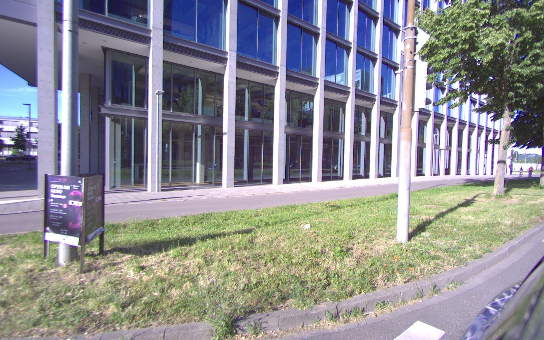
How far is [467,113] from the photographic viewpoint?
38666mm

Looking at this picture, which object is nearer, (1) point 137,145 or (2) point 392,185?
(1) point 137,145

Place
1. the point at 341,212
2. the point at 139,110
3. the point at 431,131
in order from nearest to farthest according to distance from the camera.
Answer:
the point at 341,212 < the point at 139,110 < the point at 431,131

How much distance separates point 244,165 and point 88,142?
1045 centimetres

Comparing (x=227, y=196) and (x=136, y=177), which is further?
(x=136, y=177)

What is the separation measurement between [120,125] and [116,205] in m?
6.40

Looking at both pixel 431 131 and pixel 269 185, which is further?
pixel 431 131

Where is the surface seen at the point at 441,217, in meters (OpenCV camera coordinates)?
(4.03, 1.15, 6.56)

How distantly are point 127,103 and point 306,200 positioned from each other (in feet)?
36.5

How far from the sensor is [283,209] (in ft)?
31.8

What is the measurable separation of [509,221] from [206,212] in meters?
7.96

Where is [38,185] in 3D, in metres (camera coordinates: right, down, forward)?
(-8.87, 0.70, 10.88)

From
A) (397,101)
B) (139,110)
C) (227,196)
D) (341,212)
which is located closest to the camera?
(341,212)

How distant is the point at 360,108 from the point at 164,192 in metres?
20.1

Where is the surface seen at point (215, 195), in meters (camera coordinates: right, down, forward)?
(-2.39, 1.23, 12.66)

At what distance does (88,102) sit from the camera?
18.3m

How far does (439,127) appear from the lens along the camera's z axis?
37.2 meters

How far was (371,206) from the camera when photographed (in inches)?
358

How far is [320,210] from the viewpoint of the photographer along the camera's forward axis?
9246 mm

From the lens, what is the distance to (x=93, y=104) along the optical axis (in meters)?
21.8

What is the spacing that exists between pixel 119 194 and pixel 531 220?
13789 millimetres

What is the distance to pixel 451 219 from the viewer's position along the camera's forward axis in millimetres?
6614

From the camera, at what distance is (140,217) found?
304 inches
